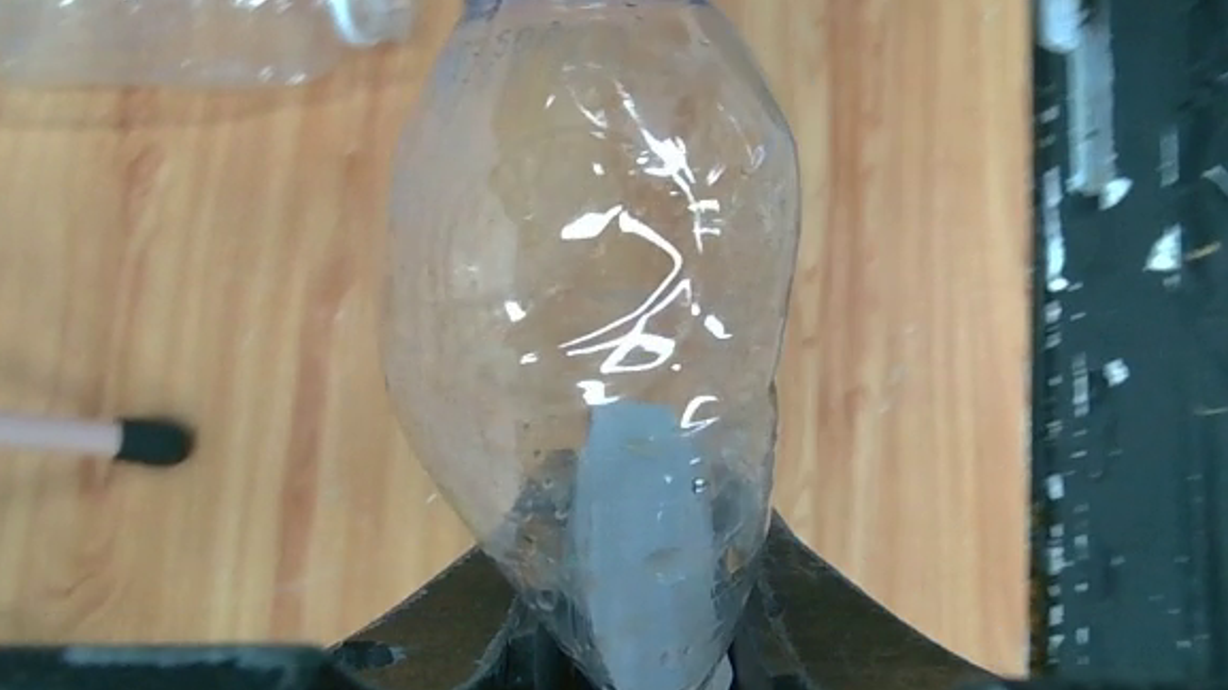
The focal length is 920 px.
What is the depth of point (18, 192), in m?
0.403
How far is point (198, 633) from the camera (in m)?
0.352
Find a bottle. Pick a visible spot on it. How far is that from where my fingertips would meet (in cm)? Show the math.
Where the fingertips would meet: pixel (648, 474), depth ≈ 14.9 cm
Bottle: pixel (592, 199), depth ≈ 8.0 cm
Forward = object depth - fingertip depth = 8.0 - 14.9 = -6.9 cm
Right of the fingertips ≈ -0.4 cm
Down from the fingertips ≈ -3.2 cm
Total distance = √(forward² + right² + down²) = √((-6.9)² + (-0.4)² + (-3.2)²) = 7.6 cm
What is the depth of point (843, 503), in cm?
31.3
